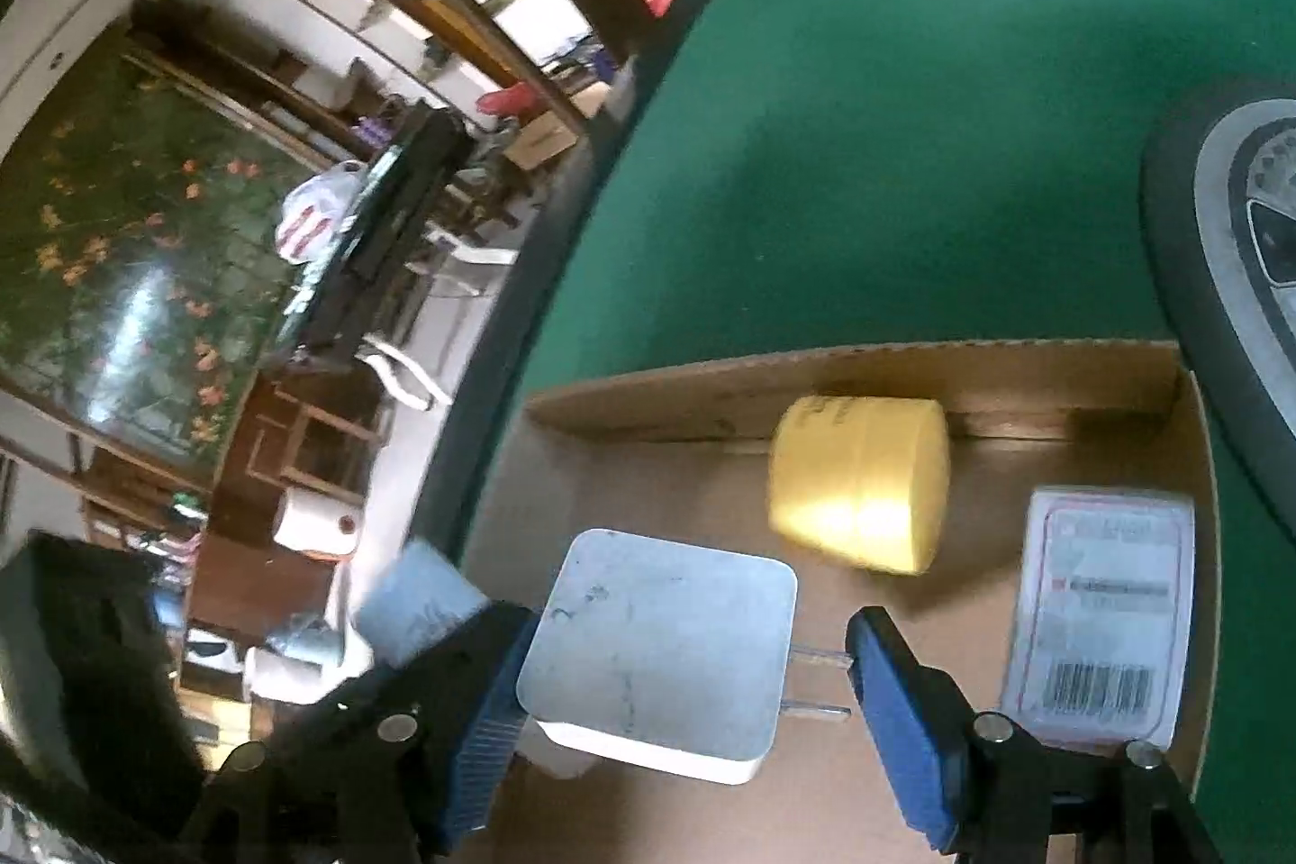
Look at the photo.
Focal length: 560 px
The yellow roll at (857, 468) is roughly 3.7 cm across.
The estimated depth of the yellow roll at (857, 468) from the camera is 10.1 cm.
